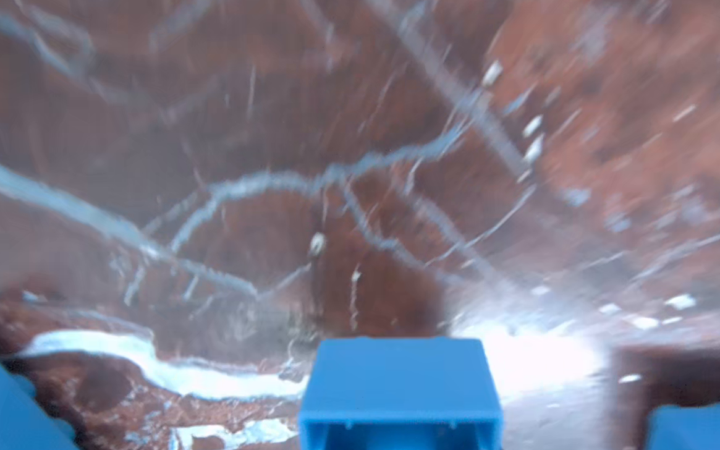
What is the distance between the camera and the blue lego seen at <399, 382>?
About 3in
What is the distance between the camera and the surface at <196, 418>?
About 5in
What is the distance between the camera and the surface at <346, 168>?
About 4in
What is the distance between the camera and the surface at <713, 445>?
About 4in
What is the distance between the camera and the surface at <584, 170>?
About 4in
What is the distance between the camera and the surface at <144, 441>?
About 5in
